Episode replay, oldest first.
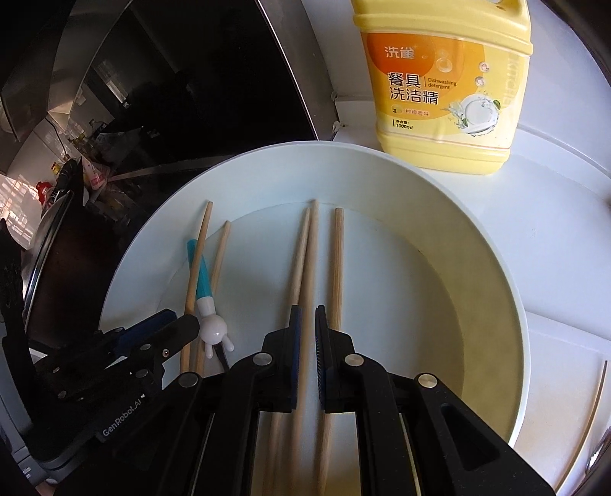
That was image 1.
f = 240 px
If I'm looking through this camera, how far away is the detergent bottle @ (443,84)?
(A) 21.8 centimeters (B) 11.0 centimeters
(B)
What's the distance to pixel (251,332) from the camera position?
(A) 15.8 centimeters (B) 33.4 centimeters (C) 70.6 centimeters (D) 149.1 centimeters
(A)
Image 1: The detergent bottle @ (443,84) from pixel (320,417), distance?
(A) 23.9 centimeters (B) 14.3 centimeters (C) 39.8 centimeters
(A)
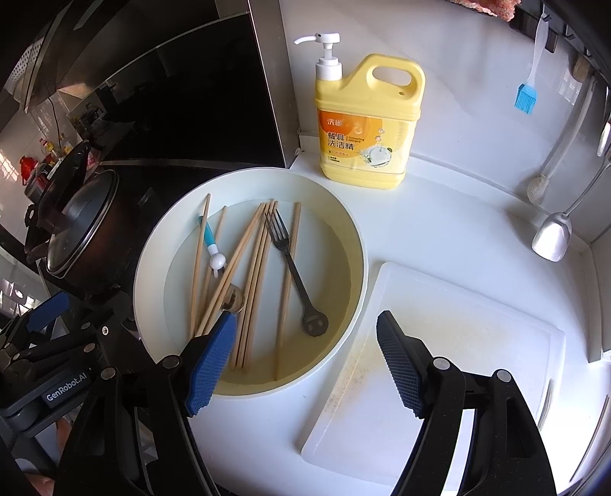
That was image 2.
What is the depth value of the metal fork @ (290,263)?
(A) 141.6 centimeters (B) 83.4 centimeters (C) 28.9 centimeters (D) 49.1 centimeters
(C)
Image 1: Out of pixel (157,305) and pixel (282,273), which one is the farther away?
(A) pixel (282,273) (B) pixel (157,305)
(B)
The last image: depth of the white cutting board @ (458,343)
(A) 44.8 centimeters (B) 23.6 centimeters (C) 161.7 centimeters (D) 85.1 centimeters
(B)
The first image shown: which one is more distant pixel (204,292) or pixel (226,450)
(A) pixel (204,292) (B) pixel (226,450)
(A)
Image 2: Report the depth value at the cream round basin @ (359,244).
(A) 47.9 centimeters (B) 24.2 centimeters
(B)
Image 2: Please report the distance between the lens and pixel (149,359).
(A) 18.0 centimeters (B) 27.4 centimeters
(B)
